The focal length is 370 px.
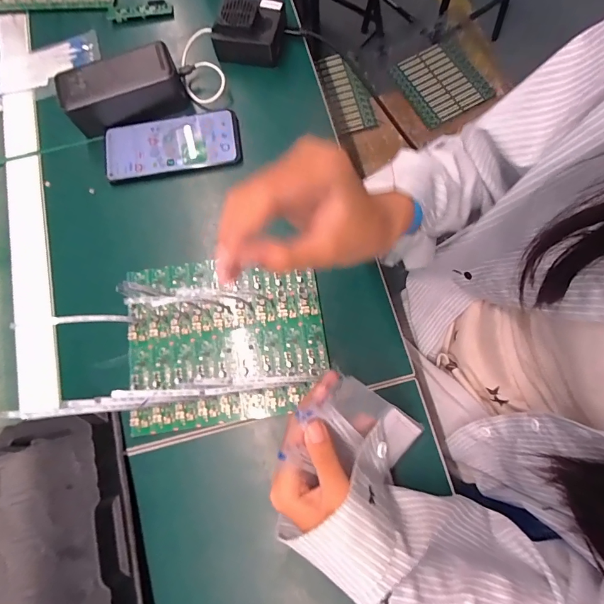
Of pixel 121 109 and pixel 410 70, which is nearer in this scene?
pixel 121 109

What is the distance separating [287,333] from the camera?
37.8 cm

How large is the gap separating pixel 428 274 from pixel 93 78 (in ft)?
1.461

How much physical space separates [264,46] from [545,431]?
1.650ft

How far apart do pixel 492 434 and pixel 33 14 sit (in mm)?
783

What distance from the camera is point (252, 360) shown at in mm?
372

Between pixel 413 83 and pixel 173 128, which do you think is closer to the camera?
pixel 173 128

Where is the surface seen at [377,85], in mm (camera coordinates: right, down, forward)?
(180, -518, 896)

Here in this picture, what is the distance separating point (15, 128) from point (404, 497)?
590 mm

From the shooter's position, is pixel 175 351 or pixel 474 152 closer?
pixel 474 152

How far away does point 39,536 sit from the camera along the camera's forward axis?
0.337m

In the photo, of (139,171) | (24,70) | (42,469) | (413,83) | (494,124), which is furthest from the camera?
(413,83)

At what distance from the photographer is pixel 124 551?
12.71 inches

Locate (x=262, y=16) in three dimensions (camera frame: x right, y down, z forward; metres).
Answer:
(-0.047, -0.339, 0.442)

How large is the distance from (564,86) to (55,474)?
52.6 cm

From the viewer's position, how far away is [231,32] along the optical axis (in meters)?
0.426

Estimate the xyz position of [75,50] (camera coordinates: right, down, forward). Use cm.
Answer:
(-28.8, -32.0, 47.4)

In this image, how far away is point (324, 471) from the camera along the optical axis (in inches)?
9.85

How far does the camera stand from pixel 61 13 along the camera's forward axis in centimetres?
49.5

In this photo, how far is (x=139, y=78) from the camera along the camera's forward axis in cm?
40.8

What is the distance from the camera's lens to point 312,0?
950 mm

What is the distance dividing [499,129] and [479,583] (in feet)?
1.118

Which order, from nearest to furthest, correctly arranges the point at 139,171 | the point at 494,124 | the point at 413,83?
the point at 494,124 → the point at 139,171 → the point at 413,83
